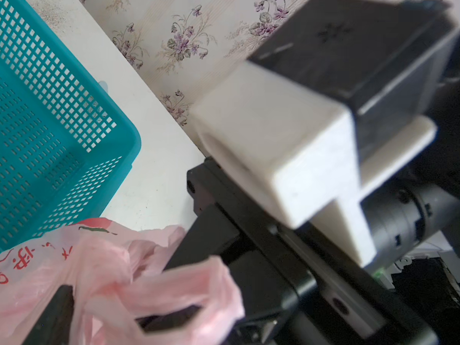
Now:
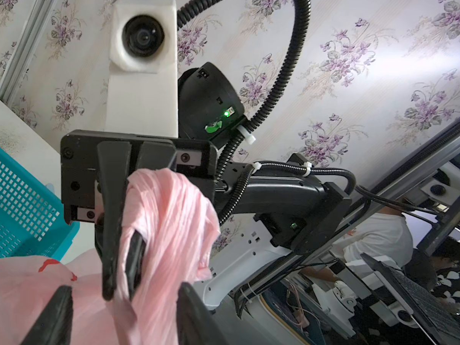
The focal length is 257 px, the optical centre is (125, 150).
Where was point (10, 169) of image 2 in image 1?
[56, 55]
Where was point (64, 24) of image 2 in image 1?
out of view
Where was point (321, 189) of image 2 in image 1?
moved
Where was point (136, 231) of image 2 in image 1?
moved
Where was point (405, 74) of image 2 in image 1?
out of view
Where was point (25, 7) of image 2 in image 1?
out of view
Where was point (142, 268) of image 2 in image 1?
moved
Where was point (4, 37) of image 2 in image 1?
out of view
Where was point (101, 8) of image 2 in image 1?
out of view
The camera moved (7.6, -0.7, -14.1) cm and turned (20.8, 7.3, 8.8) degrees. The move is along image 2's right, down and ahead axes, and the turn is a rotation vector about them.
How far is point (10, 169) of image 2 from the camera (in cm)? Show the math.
Same point in image 1: (56, 55)
Lens distortion: small, but non-square pixels can throw off triangulation
Depth ≈ 53.5 cm
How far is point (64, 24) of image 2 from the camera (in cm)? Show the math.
Same point in image 1: out of view, so can't triangulate
Depth ≈ 81.6 cm
